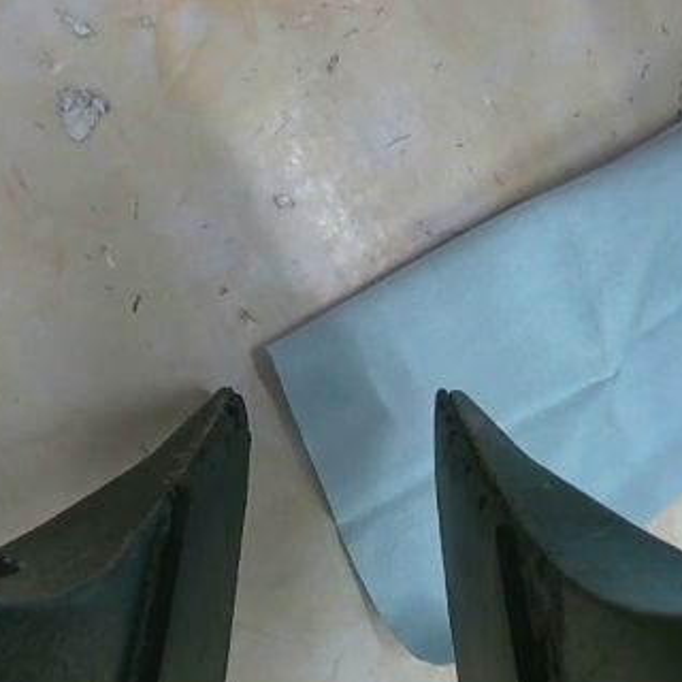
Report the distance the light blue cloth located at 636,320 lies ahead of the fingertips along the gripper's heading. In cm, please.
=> ~3.7 cm
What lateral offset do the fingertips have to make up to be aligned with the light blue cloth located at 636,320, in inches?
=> 2.6 in right
